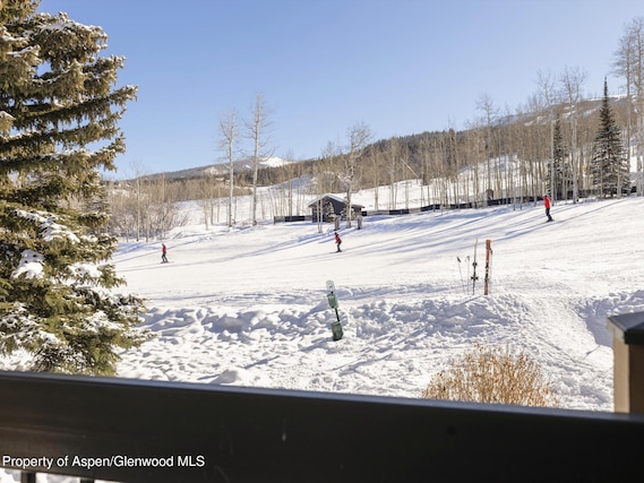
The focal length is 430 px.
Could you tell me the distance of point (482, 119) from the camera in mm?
40353

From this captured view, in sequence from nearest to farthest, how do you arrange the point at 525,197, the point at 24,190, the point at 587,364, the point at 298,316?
the point at 24,190, the point at 587,364, the point at 298,316, the point at 525,197

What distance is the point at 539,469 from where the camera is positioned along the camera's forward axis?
726mm

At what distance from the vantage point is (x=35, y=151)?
6327mm

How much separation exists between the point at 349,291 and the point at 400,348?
4466mm

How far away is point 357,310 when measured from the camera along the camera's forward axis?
433 inches

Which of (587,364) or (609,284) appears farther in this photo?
(609,284)

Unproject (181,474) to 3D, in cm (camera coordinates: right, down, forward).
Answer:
(-29, 49, 90)

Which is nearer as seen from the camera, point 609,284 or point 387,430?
point 387,430

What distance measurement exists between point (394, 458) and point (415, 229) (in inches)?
1246

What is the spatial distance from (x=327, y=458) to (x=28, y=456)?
2.34 feet

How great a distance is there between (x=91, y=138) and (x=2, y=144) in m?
1.24

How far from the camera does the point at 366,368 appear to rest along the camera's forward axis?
27.0ft

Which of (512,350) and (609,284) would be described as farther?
(609,284)

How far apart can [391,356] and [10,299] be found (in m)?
6.47

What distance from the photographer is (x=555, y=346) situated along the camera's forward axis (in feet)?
27.2

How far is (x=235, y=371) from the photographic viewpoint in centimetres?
783

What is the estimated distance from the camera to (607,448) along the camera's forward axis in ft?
2.31

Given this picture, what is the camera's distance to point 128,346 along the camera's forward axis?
6.72 metres

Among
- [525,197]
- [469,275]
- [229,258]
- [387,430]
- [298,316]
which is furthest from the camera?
[525,197]

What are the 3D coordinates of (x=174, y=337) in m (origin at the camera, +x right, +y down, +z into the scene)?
(-3.63, 2.37, 10.61)

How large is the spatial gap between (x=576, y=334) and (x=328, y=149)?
123ft

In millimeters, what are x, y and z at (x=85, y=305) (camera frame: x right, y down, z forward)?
(-3564, 972, 6472)
